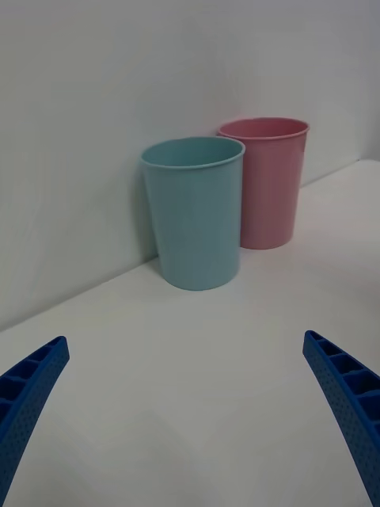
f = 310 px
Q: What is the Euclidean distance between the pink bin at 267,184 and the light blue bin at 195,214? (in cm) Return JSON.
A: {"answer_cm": 17.0}
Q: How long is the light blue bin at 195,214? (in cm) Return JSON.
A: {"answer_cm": 26.6}
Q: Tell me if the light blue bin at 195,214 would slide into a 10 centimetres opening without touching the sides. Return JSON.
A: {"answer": false}
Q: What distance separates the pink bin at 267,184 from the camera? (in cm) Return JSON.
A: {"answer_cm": 55.0}
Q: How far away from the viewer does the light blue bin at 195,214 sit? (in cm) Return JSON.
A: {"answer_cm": 46.0}
